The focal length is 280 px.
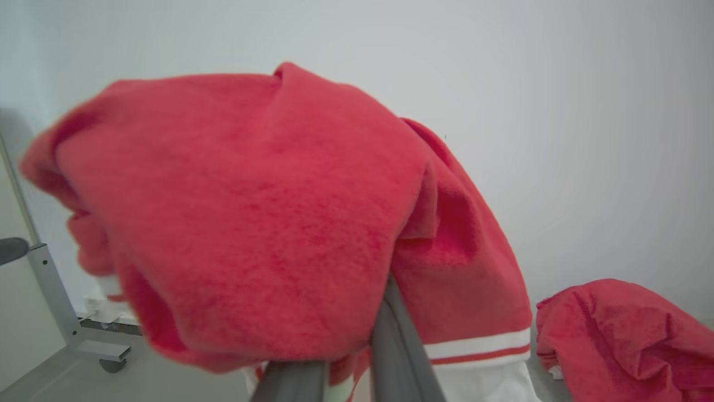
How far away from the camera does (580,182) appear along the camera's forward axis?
534mm

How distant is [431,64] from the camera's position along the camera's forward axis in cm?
51.1

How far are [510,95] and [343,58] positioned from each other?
1.072 feet

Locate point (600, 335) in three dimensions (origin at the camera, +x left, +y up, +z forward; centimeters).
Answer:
(-25.7, -12.0, 27.5)

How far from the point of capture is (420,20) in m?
0.490

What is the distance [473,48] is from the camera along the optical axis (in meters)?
0.491

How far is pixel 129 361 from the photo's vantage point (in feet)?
2.550

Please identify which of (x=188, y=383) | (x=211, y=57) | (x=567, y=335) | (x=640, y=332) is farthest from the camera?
(x=188, y=383)

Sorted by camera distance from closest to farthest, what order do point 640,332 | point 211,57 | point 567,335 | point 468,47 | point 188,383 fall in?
point 640,332 < point 567,335 < point 468,47 < point 211,57 < point 188,383

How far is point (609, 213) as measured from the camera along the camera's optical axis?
1.778ft

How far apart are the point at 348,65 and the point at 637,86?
1.753 ft

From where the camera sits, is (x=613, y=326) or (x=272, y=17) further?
(x=272, y=17)

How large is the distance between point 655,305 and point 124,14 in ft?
3.303

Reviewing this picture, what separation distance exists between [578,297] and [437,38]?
0.477 meters

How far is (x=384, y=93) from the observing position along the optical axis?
54.1cm

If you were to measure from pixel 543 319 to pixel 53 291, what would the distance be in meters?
1.093

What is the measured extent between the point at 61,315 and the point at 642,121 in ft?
4.676

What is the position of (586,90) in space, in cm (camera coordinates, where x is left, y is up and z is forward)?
(-42.2, 24.2, 48.0)

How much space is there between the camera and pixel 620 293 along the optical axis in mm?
272

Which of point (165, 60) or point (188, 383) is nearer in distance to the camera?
point (165, 60)

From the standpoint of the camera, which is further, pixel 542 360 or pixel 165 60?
pixel 165 60

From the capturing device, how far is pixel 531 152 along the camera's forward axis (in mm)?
531

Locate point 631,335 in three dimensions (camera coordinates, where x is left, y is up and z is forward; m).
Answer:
(-0.254, -0.105, 0.238)
